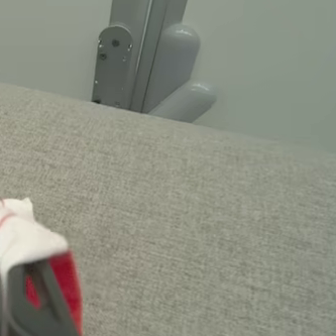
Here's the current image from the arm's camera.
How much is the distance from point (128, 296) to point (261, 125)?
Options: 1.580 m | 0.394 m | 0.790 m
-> 0.394 m
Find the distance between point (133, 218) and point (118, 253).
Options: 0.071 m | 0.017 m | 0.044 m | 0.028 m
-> 0.017 m
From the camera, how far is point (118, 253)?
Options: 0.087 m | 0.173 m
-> 0.173 m
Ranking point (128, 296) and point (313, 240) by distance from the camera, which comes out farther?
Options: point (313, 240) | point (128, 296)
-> point (313, 240)
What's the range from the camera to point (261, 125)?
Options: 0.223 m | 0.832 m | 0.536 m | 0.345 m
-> 0.536 m
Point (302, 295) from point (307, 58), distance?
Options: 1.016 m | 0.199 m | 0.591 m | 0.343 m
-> 0.343 m
